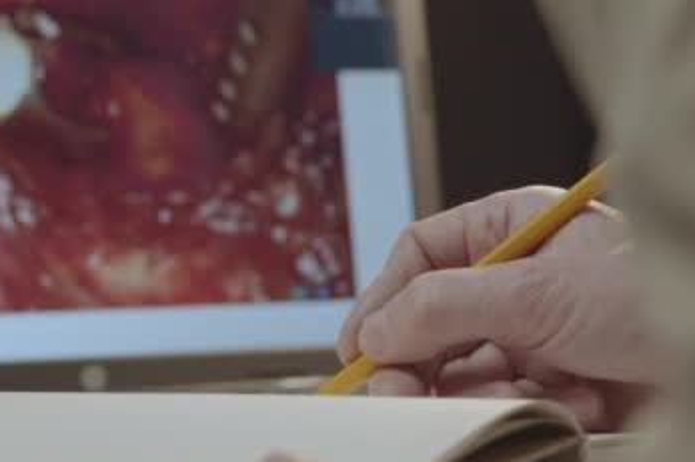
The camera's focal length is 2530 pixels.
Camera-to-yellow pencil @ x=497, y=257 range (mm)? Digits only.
842

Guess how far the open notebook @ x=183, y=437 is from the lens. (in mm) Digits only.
629

